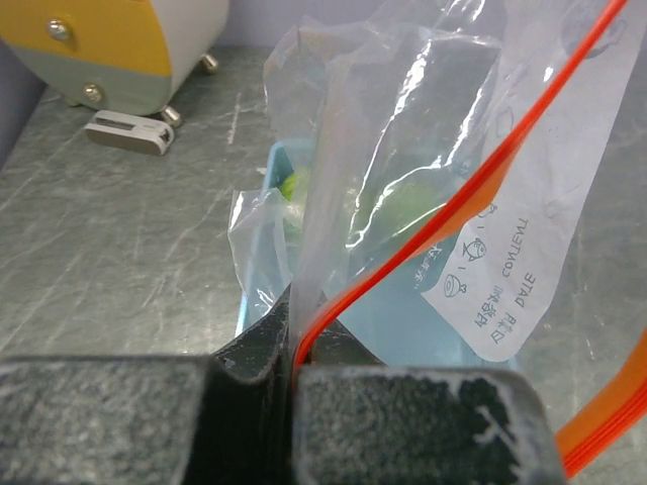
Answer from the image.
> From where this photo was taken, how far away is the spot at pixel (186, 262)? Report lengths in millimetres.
423 millimetres
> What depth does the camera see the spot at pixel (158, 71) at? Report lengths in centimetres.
43.9 centimetres
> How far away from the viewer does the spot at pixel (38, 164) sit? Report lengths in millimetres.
491 millimetres
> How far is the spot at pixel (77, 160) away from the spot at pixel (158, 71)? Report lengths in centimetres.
16.5 centimetres
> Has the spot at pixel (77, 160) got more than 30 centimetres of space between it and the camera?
yes
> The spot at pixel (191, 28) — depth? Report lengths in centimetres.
45.3 centimetres
